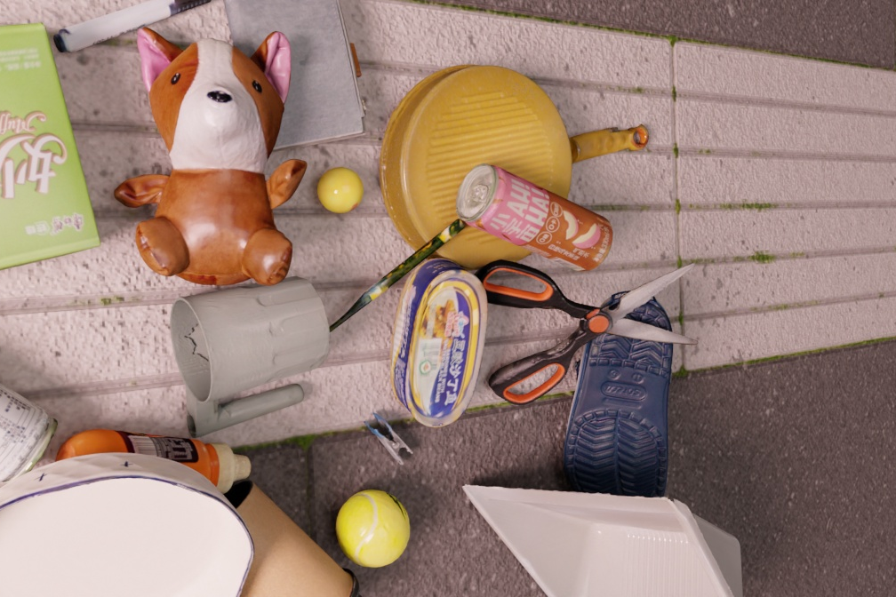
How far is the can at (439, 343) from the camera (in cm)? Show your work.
Endpoints: (453, 262), (422, 424)
Actual size: about 14.9 cm
Apparent size = sqrt((453 - 422)^2 + (424 - 262)^2) = 165 px
Focal length: about 820 px
Depth = focal length * actual size / apparent size = 820 * 14.9 / 165 = 74.0 cm
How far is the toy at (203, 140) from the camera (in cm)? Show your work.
Endpoints: (209, 39), (209, 284)
Actual size: about 18.6 cm
Apparent size = 284 - 39 = 245 px
Depth = focal length * actual size / apparent size = 820 * 18.6 / 245 = 62.3 cm
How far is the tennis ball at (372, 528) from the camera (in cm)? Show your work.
Endpoints: (372, 489), (372, 568)
Actual size: about 6.9 cm
Apparent size = 568 - 489 = 79 px
Depth = focal length * actual size / apparent size = 820 * 6.9 / 79 = 71.6 cm
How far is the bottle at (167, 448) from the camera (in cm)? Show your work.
Endpoints: (68, 438), (250, 474)
Actual size: about 14.2 cm
Apparent size = sqrt((250 - 68)^2 + (474 - 438)^2) = 186 px
Depth = focal length * actual size / apparent size = 820 * 14.2 / 186 = 62.6 cm
